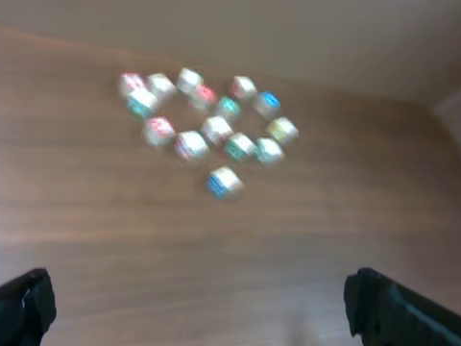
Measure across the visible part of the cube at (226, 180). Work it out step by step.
True span ≈ 4.5 cm
Opposite edges: (211, 191), (235, 174)
Apparent span = √((235 - 211)² + (191 - 174)²) = 29 px
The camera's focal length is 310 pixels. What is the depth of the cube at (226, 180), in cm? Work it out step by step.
Depth = focal length × true span / apparent span = 310 × 4.5 / 29 = 48.1 cm
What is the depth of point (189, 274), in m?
0.402
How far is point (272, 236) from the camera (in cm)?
47.8
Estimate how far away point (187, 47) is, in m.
0.617
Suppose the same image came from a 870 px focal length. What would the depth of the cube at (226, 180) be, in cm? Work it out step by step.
Depth = focal length × true span / apparent span = 870 × 4.5 / 29 = 135.0 cm
